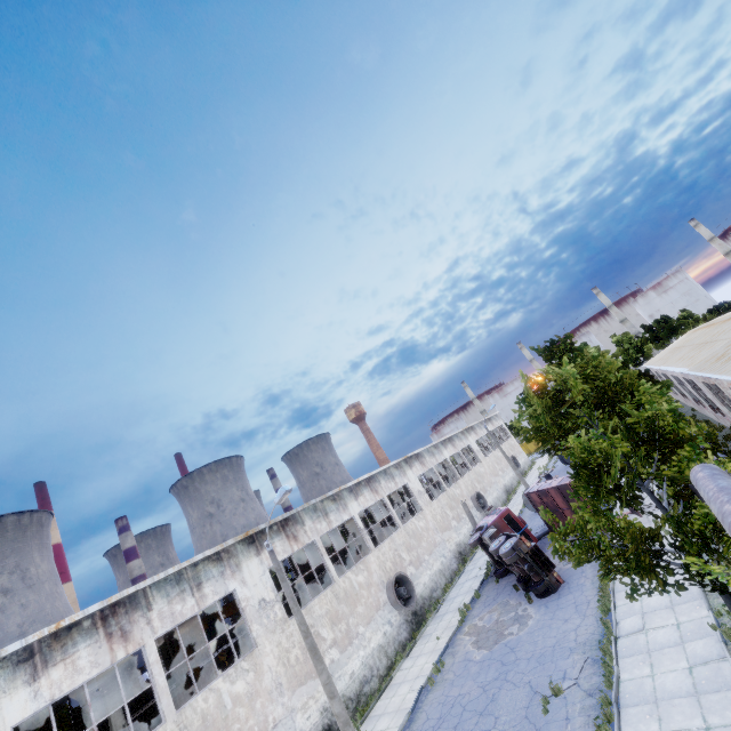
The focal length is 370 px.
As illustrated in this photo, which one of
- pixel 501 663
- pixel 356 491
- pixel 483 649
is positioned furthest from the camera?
pixel 356 491

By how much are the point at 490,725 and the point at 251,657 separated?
9.97 m

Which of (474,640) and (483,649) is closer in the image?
(483,649)

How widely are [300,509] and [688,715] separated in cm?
1796

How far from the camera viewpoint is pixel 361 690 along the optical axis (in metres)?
18.5

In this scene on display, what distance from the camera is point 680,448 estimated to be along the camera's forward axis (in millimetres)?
8523

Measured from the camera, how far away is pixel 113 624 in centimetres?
1364

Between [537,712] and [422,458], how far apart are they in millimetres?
25010

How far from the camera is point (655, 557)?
8.52 metres

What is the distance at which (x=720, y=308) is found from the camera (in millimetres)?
66625

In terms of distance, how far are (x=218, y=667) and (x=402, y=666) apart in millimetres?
19574

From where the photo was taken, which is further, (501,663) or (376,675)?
(376,675)

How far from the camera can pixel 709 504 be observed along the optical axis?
609cm

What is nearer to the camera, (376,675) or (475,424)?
(376,675)

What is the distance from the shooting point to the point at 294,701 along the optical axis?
53.1ft

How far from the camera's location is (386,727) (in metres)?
15.7

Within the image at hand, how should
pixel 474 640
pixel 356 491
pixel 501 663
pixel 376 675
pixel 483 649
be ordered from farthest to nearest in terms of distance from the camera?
1. pixel 356 491
2. pixel 376 675
3. pixel 474 640
4. pixel 483 649
5. pixel 501 663

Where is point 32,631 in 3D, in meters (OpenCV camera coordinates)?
(-62.74, 50.04, 68.88)

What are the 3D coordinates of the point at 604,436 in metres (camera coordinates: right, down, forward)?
(6.19, 1.85, 9.46)

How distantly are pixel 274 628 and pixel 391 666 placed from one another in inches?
308

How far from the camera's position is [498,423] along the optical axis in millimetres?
61312

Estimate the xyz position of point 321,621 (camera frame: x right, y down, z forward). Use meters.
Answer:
(-2.32, 13.51, 19.25)

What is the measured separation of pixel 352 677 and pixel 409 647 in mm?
4269
